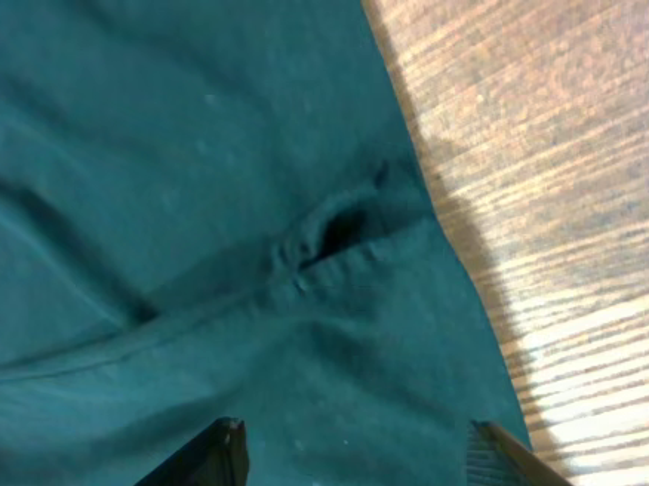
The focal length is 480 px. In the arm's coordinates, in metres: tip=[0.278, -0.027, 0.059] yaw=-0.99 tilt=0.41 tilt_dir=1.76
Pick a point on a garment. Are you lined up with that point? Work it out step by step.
Garment: pixel (174, 265)
Spot straight below the gripper: (434, 323)
Offset right in the image ≈ -0.111 m
Offset up in the image ≈ 0.004 m
Image right, in the arm's axes = (cos(yaw), sin(yaw)) = (cos(-0.99), sin(-0.99)) = (0.549, -0.836)
Image up, in the arm's axes = (-sin(yaw), cos(yaw)) = (0.836, 0.549)
Move = offset right * image right + offset up * image up = -0.111 * (0.549, -0.836) + 0.004 * (0.836, 0.549) = (-0.058, 0.095) m
Target = tip + move = (0.278, -0.027) + (-0.058, 0.095) = (0.220, 0.068) m
Length of the move = sqrt((-0.058)^2 + 0.095^2) = 0.111 m
Lined up (within 0.02 m)? 0.111 >= 0.02, so no
